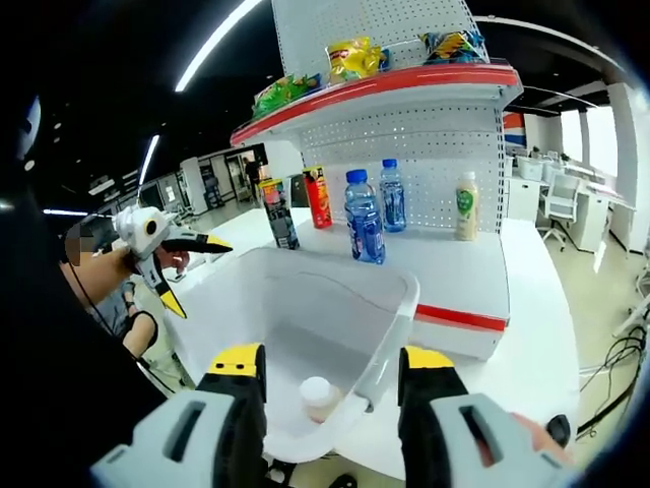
If I'm looking through this camera, how far away is the spot at (478,229)?
0.519 meters
If I'm looking through this camera, how far away is the spot at (371,241)?
0.420 meters
If I'm looking through this camera, how far away is the spot at (224,289)?
0.445 meters
If I'm looking through this camera, how far away is the spot at (385,423)?
0.280 meters
If I'm looking through this camera, how far away is the spot at (399,334)?
0.209 meters
If I'm looking through this camera, how far away is the spot at (490,337)?
0.292 meters
